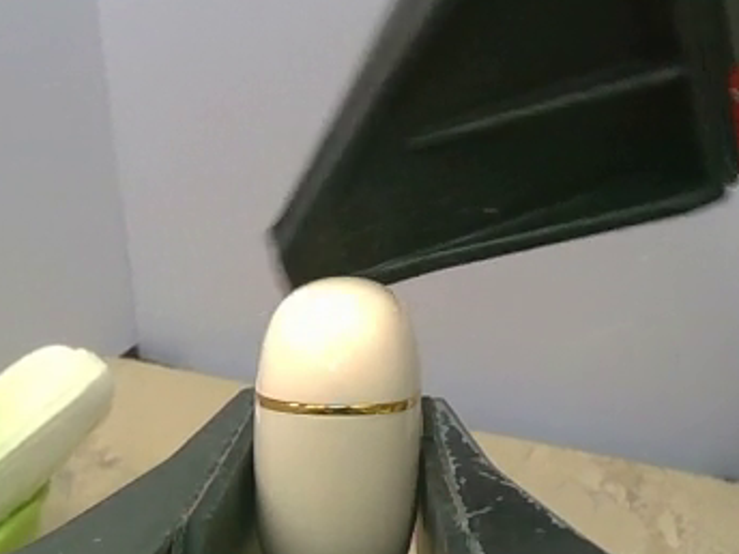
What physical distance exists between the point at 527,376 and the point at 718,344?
0.175 metres

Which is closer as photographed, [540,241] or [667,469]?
[540,241]

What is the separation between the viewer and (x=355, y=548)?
4.30 inches

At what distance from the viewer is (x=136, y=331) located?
1001mm

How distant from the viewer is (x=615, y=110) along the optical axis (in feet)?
0.490

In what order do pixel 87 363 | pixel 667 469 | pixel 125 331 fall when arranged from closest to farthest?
pixel 87 363 < pixel 667 469 < pixel 125 331

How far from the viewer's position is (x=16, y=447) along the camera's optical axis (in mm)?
512

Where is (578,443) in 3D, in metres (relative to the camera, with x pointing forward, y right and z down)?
(0.789, 0.199, 0.158)

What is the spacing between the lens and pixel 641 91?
0.483ft

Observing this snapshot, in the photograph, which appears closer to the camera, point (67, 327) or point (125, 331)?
point (67, 327)

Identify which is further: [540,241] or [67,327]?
[67,327]

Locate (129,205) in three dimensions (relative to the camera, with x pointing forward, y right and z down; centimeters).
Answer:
(94.9, -26.9, -8.1)

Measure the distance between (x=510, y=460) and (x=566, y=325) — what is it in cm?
13.3

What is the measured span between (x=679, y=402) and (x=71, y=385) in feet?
1.663

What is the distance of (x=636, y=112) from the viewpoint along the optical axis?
149 mm

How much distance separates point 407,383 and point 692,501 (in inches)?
24.36

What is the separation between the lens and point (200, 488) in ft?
0.323

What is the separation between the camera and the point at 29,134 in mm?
827

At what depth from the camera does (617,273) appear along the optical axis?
2.381 ft

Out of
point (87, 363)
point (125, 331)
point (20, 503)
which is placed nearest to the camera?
point (20, 503)

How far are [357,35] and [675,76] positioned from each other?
0.652m

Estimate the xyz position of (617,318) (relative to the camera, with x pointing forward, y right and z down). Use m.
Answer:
(0.737, 0.220, 0.037)

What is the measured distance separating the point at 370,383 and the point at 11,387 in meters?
0.490
